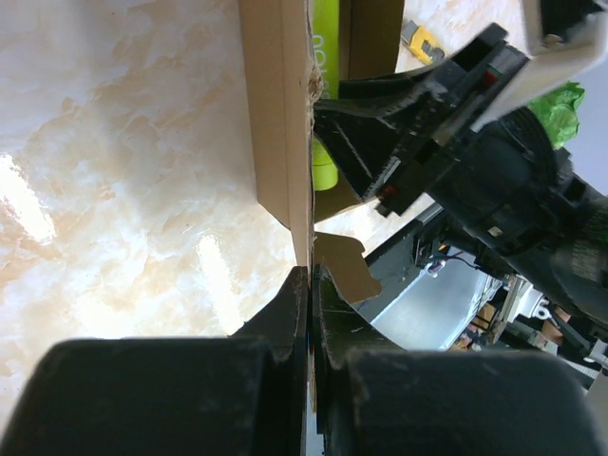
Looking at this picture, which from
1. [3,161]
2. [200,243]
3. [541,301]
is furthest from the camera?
[541,301]

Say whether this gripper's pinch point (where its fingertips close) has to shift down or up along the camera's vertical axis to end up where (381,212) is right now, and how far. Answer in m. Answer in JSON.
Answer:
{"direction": "up", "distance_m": 0.029}

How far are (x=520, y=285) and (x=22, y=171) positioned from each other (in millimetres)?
1516

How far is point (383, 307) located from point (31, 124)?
0.498 metres

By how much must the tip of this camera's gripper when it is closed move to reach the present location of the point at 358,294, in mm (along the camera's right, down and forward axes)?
(27, 18, 59)

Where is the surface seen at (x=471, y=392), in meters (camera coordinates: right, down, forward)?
(0.014, 0.014, 0.031)

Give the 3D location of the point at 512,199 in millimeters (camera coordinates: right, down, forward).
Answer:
(101, -14, 183)

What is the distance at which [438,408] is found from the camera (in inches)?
1.19

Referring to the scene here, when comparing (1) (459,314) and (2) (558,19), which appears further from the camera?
(1) (459,314)

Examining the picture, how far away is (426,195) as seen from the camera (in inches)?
21.21

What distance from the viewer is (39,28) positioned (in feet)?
0.540

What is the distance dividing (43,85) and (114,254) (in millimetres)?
104

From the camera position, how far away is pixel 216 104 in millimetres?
241

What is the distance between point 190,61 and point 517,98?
176 mm

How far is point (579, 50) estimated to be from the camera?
0.427 ft

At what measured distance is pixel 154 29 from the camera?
197 millimetres

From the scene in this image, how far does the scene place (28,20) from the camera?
0.529ft

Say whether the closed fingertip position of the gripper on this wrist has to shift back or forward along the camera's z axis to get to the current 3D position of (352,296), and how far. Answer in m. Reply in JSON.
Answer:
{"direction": "forward", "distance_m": 0.057}

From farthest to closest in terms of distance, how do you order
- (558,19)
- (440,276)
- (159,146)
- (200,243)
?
1. (440,276)
2. (200,243)
3. (159,146)
4. (558,19)

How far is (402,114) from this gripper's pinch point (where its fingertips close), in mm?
97

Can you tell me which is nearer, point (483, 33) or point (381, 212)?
point (483, 33)

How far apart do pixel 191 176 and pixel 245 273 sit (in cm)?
11.1

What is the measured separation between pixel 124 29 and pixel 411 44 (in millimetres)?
261

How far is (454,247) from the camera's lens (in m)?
0.615

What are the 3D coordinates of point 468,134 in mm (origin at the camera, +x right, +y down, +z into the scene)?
(72, -42, 167)

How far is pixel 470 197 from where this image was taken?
190mm

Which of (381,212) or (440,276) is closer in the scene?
(381,212)
